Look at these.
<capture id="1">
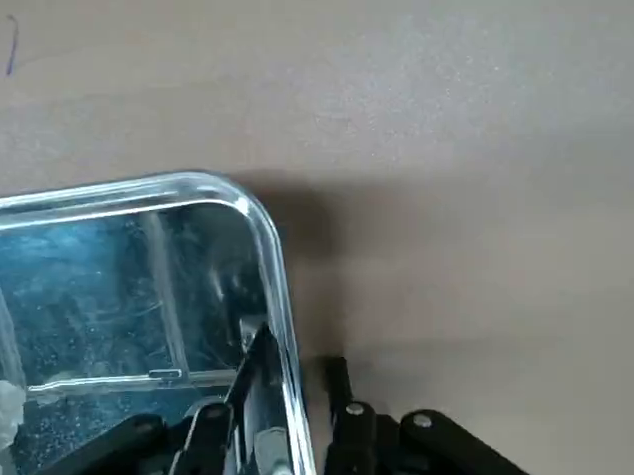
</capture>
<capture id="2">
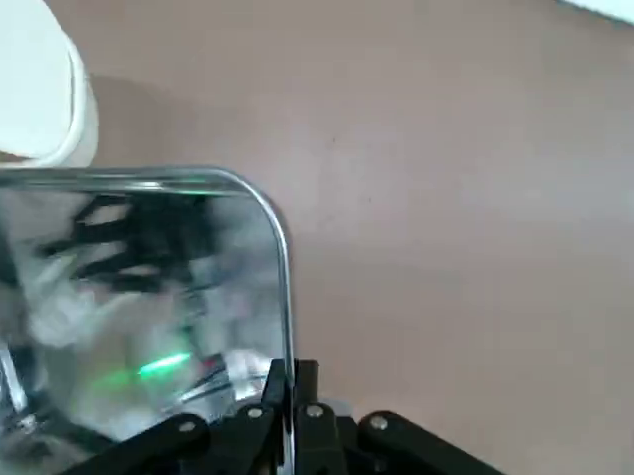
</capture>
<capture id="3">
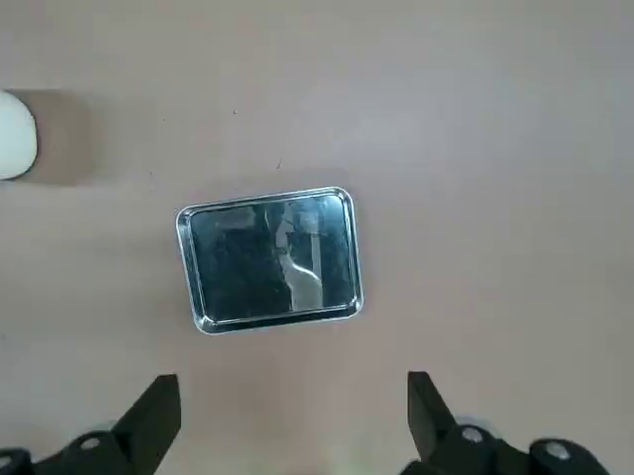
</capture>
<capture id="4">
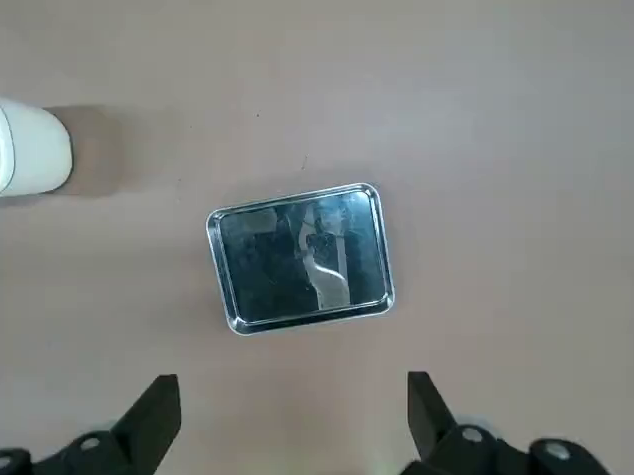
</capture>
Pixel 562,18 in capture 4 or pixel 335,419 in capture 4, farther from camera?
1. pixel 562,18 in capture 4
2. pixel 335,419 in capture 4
2
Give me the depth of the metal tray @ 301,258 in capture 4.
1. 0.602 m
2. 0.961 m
1
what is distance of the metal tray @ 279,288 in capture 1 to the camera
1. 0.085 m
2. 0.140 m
2
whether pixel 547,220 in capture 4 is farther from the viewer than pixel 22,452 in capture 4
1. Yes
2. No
1
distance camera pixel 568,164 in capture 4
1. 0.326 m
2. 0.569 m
2
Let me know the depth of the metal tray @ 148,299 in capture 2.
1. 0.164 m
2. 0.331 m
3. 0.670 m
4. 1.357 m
1
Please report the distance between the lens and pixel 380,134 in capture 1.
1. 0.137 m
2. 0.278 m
1
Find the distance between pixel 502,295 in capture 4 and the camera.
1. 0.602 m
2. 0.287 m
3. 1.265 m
1
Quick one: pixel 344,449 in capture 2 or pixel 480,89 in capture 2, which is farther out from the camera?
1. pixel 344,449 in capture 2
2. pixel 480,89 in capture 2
2
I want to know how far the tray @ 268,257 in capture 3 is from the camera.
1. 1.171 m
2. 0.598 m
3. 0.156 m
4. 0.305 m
2
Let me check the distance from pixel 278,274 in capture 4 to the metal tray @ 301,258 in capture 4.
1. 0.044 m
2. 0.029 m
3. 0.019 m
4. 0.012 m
1
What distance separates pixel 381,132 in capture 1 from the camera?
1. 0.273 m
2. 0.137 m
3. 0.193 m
2
